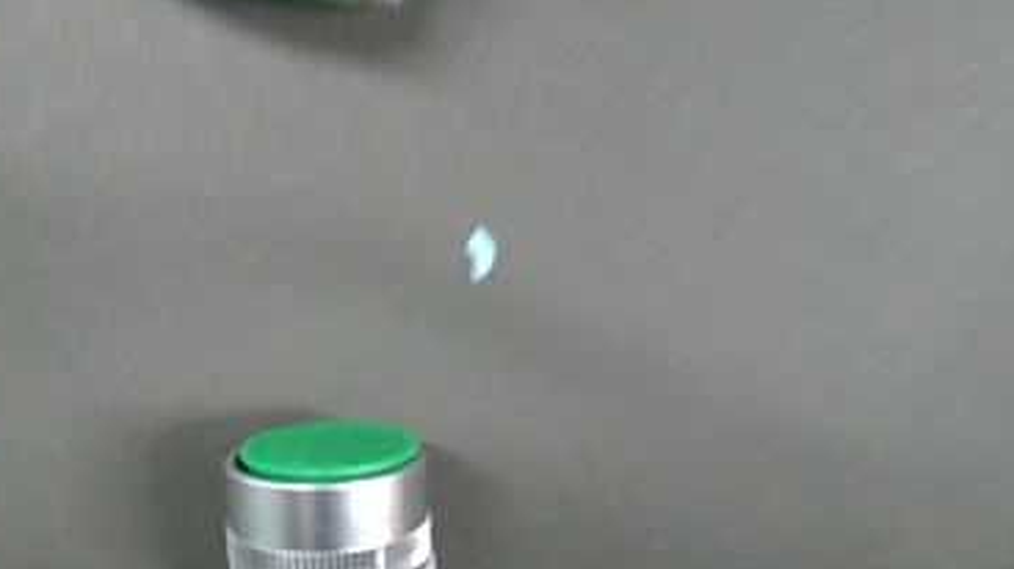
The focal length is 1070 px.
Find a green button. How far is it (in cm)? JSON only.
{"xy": [308, 454], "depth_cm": 14.3}
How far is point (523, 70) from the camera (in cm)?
15.6
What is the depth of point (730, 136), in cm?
15.9
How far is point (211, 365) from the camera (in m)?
0.165
